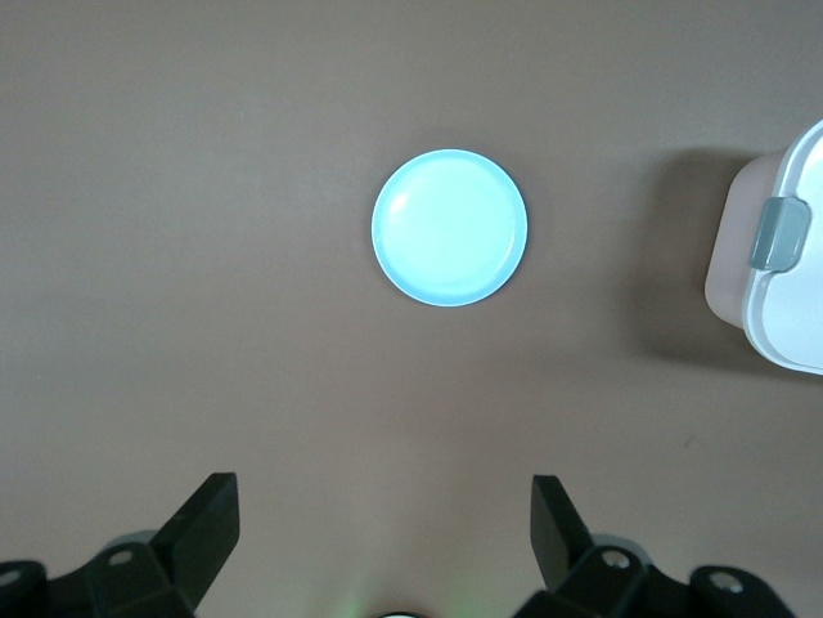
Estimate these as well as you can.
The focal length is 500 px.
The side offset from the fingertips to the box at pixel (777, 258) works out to 0.333 m to the right.
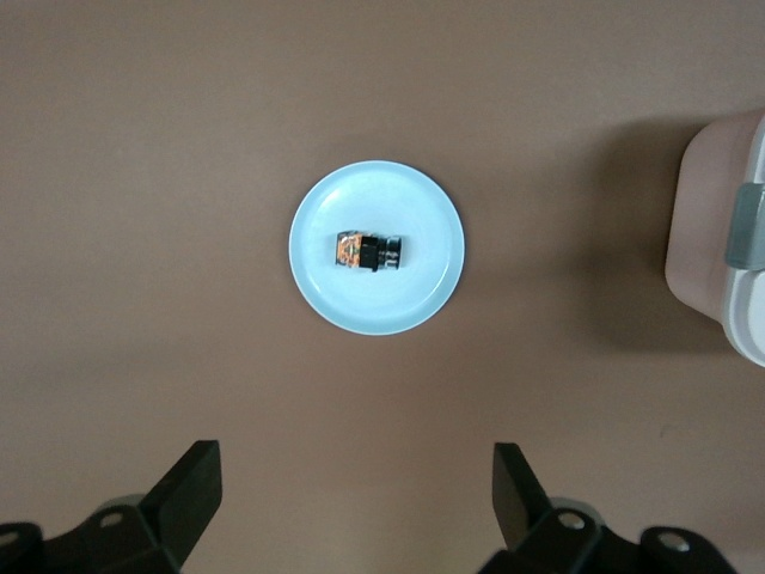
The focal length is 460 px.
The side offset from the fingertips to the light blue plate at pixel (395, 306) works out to 0.019 m to the right.
